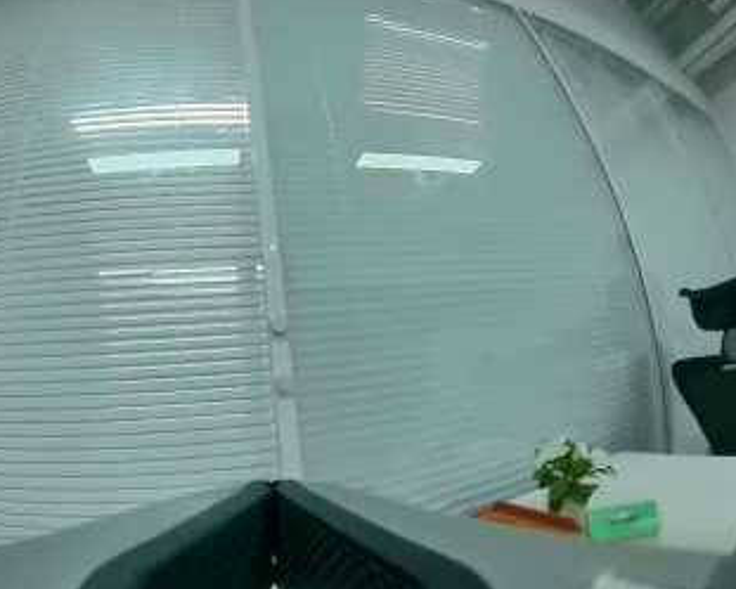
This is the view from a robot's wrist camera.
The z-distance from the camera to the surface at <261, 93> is 68 cm.
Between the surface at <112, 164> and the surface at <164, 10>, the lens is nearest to the surface at <112, 164>.
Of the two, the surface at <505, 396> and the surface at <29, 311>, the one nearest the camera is the surface at <29, 311>.
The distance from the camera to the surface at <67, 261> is 46 cm.
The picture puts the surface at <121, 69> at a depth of 59 cm.
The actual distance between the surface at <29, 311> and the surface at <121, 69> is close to 58 cm.
